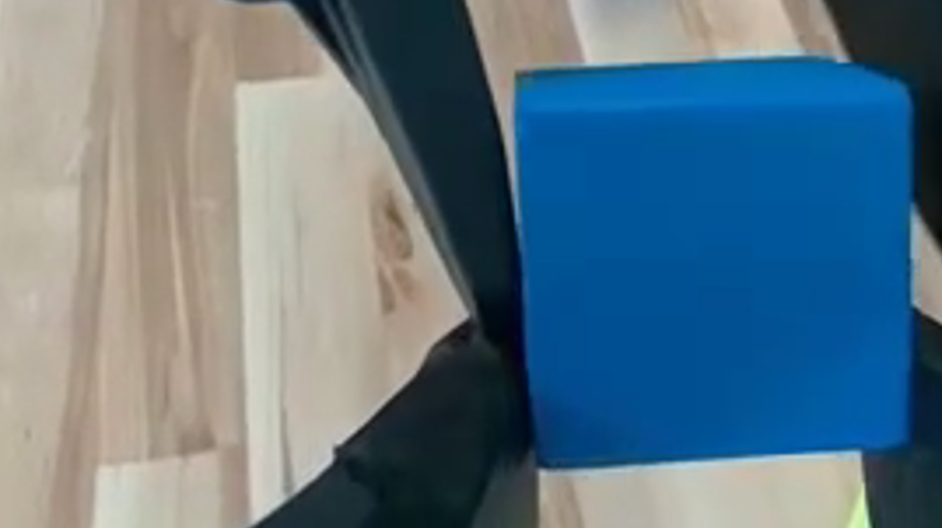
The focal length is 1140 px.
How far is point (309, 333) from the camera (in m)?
0.36
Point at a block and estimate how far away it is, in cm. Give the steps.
Position in the image: (712, 176)
Edge pixels: (525, 271), (910, 251)
Size in the image = sqrt((910 - 525)**2 + (271 - 251)**2) = 386 px
True size ~ 3.0 cm
Distance = focal length * true size / size in the image = 1140 * 3.0 / 386 = 8.9 cm
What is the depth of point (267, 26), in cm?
43.5
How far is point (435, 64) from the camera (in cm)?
10.9
